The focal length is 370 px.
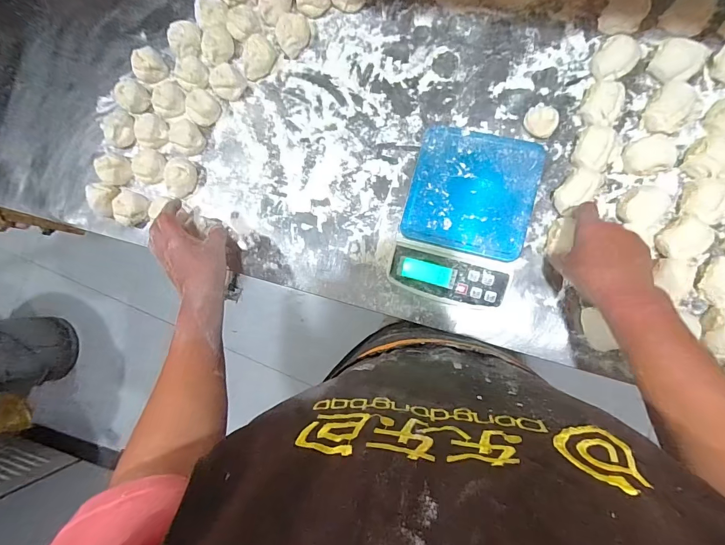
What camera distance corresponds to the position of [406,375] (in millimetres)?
297

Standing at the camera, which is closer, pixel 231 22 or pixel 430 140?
pixel 430 140

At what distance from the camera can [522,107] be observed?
1.626 ft

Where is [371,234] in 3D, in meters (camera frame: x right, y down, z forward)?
(0.012, -0.053, 0.521)

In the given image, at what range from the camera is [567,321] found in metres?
0.48

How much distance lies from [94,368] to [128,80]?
1.20m

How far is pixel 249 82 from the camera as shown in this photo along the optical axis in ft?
1.81

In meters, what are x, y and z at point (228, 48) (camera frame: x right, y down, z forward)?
(-0.192, -0.321, 0.537)

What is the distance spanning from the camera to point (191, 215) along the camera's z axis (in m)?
0.55

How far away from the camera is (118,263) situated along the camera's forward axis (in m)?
1.49

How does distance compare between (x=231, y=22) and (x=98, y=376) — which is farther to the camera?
(x=98, y=376)

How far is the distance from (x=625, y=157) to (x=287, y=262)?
459mm

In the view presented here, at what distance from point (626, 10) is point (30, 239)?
164.9cm

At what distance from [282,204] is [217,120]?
0.16 meters

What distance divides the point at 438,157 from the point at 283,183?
0.730 feet

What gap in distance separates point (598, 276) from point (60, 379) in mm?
1641

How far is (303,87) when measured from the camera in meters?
0.54

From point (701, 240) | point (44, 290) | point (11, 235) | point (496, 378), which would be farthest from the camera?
point (44, 290)

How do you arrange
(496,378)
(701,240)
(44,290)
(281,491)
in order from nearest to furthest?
(281,491) < (496,378) < (701,240) < (44,290)

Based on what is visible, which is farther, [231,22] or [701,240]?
[231,22]

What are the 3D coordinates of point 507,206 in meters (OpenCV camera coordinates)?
(0.175, -0.080, 0.451)

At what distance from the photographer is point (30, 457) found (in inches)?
43.69

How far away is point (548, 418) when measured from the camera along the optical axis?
0.23m
